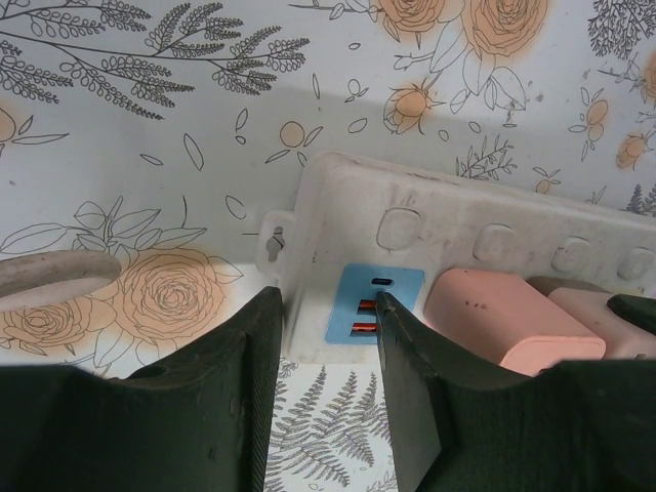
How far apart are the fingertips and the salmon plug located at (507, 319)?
6.2 cm.

